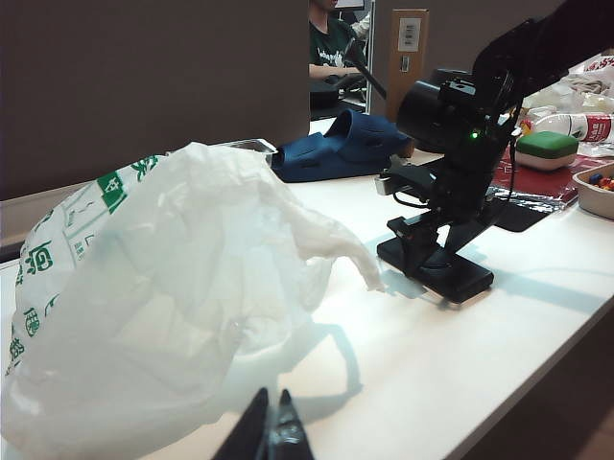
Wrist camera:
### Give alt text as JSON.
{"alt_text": "A black robot arm over a white table with a crumpled plastic bag, a blue slipper and other items"}

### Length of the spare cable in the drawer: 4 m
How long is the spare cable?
The spare cable is 4 m long.

### How far does the bag at pixel [164, 307] sit from the surface at [494, 122]? A rough figure will do.
0.34 metres.

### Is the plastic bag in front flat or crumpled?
Crumpled and puffed up

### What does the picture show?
A black robot arm reaches down to a small black object on a white table, with a crumpled white plastic bag with green print in the foreground.

### Tell me how far into the scene the surface at [208, 194] sits, measured from the camera. A rough figure will do.
0.28 metres.

### Is the bag at pixel [164, 307] in excess of 0.2 metres from the lens? Return a boolean.
True

### camera to the surface at [568, 273] distance pls
A rough figure will do.
0.56 metres.

